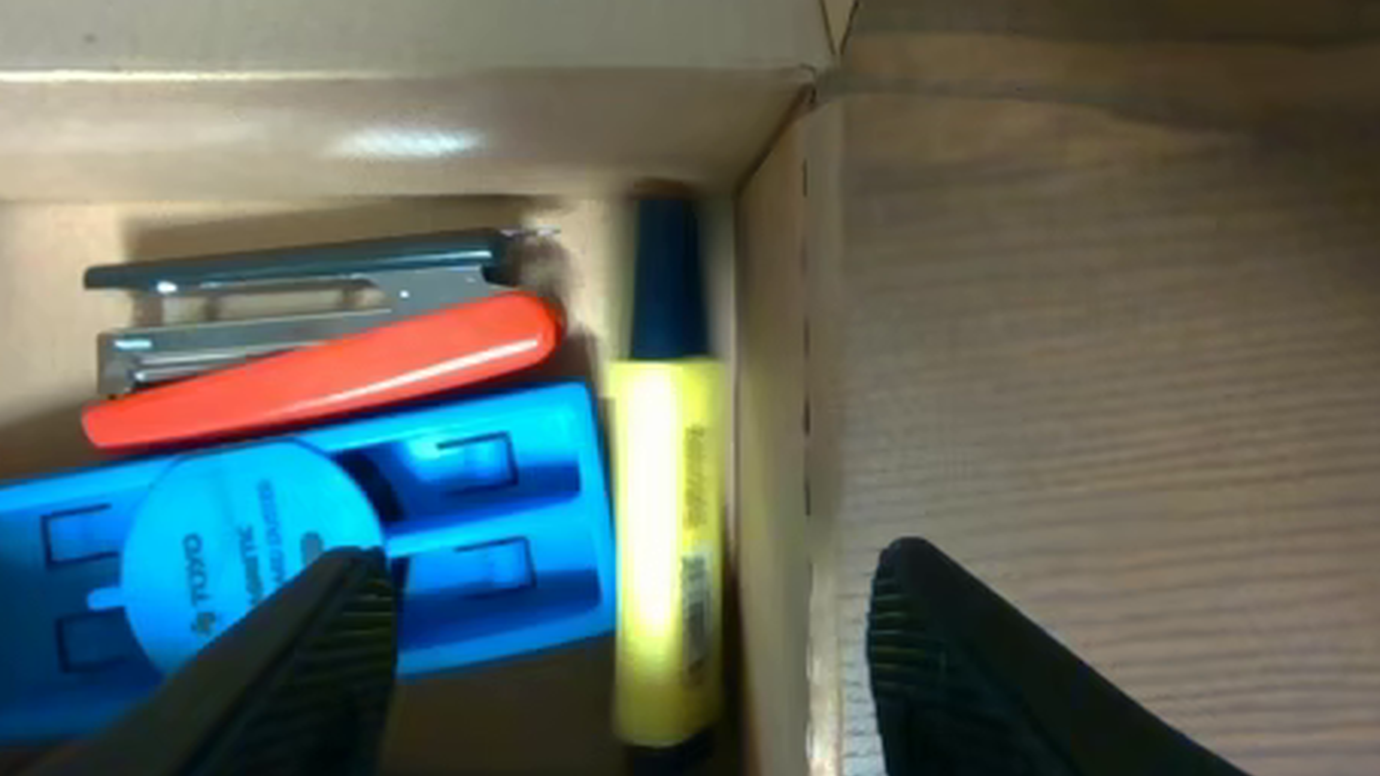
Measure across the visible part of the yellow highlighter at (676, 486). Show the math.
Real size ≈ 2.1 cm
Endpoints: (615, 488), (718, 486)
Apparent size = √((718 - 615)² + (488 - 486)²) = 103 px
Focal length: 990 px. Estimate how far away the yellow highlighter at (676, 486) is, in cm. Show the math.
Distance from the camera = focal length × real size / apparent size = 990 × 2.1 / 103 = 20.2 cm
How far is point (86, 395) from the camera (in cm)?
22.8
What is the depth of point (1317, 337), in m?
0.22
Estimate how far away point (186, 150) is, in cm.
17.6
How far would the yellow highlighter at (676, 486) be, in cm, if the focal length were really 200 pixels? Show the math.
Distance from the camera = focal length × real size / apparent size = 200 × 2.1 / 103 = 4.1 cm
